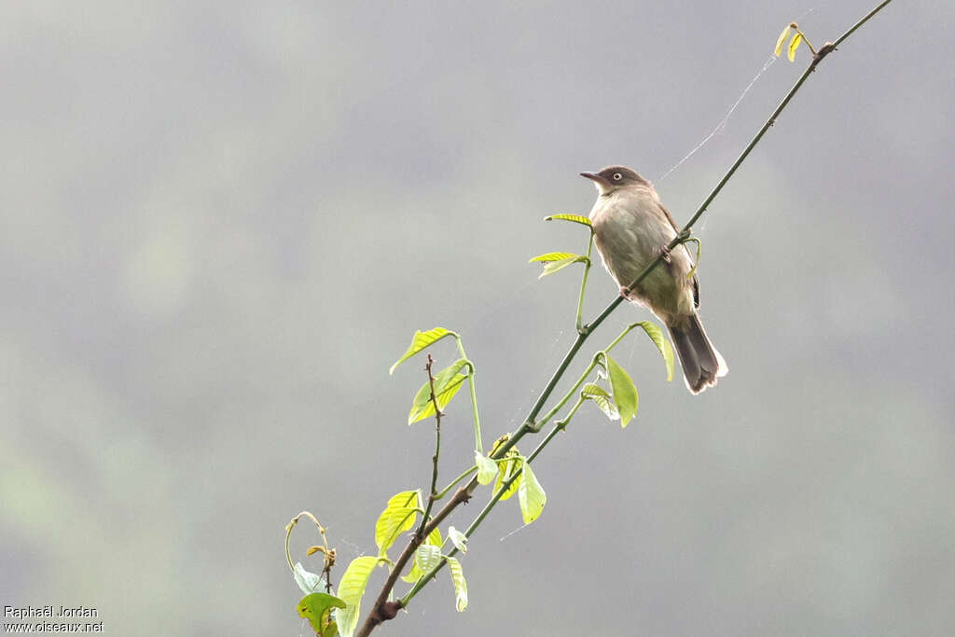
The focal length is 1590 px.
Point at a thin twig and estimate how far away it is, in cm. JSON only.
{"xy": [436, 451], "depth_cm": 100.5}
